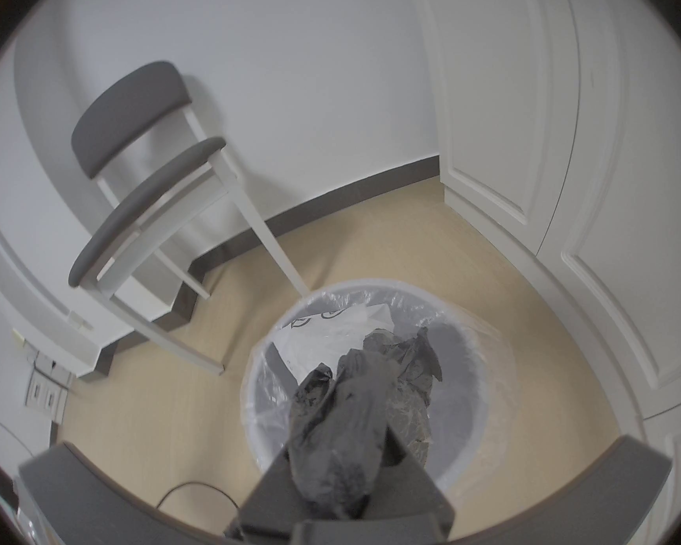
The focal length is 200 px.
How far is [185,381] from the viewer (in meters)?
0.50

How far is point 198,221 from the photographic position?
0.73 m

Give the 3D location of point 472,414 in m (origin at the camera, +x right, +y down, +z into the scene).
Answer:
(0.103, 0.108, 0.119)

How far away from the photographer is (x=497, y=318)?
14.46 inches

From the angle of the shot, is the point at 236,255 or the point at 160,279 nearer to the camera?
the point at 160,279

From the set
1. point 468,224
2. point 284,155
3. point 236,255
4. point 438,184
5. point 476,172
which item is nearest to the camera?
point 476,172

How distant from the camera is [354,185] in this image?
0.79m

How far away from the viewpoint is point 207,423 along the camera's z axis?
1.278ft

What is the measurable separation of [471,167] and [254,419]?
657 mm

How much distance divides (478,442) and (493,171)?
51.2 centimetres

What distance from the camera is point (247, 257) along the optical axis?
846mm

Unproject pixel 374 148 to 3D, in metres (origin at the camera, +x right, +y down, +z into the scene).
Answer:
(0.128, -0.472, 0.705)

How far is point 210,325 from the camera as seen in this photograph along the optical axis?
24.84 inches

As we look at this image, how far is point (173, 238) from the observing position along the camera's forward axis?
0.74 metres

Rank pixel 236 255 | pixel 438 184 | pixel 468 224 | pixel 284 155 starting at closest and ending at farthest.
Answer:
pixel 468 224, pixel 284 155, pixel 438 184, pixel 236 255

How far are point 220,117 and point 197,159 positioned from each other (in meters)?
0.46

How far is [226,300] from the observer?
696 millimetres

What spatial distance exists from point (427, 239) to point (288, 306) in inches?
18.11

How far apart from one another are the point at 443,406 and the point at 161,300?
0.87 m

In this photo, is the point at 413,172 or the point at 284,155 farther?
the point at 413,172

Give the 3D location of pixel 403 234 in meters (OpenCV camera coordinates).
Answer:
(0.201, -0.121, 0.631)

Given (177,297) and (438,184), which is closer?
(177,297)

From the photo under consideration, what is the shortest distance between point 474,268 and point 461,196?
9.67 inches
